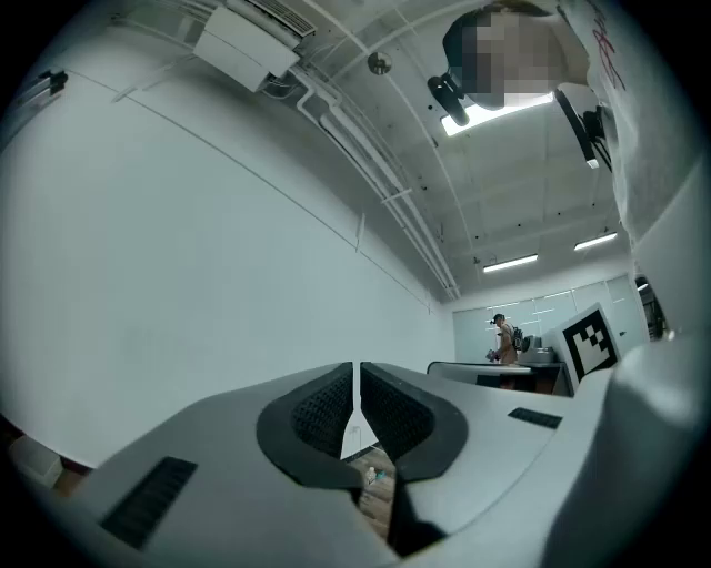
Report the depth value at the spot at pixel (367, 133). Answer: 4.6 feet
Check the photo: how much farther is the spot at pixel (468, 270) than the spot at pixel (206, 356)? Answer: 11.6 feet
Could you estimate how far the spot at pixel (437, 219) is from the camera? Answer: 10.2 feet
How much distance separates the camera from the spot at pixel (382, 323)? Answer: 6.1 feet
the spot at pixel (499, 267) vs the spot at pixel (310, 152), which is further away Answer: the spot at pixel (499, 267)
